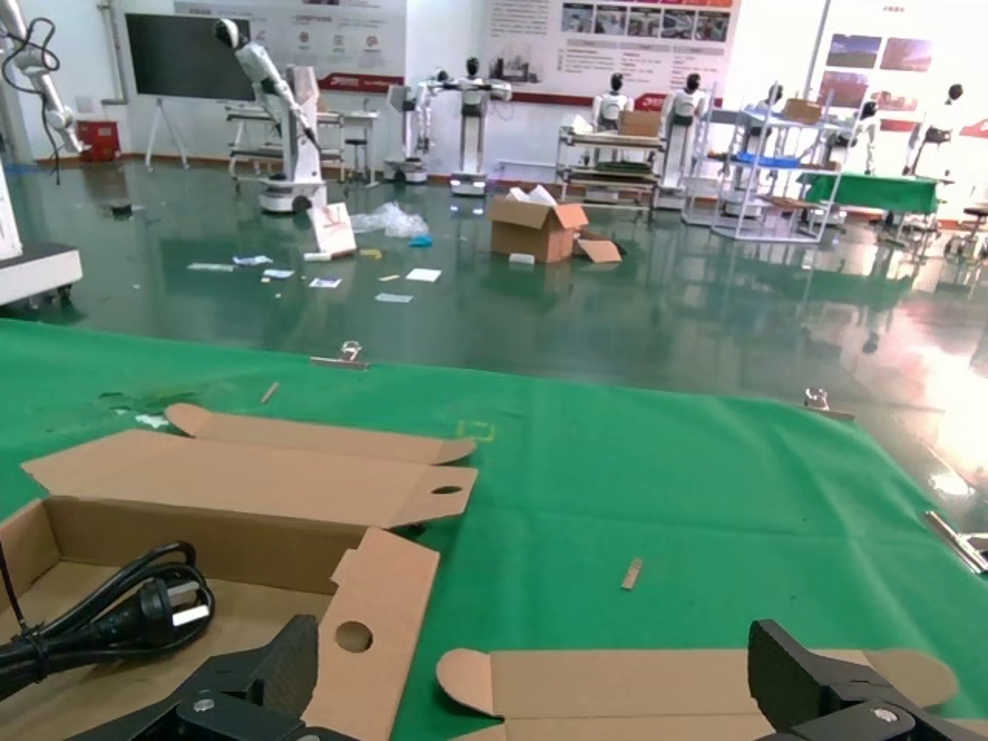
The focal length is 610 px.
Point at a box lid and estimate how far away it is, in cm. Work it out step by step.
Position in the image: (201, 423)
Opposite edges: (168, 418), (466, 456)
Size in pixels = sqrt((466 - 168)^2 + (456 - 418)^2) = 300 px
Physical size ≈ 29.5 cm
Distance = focal length * physical size / size in pixels = 610 * 29.5 / 300 = 60.0 cm
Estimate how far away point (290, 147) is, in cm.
461.6
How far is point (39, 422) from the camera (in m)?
0.58
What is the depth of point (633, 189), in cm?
531.6
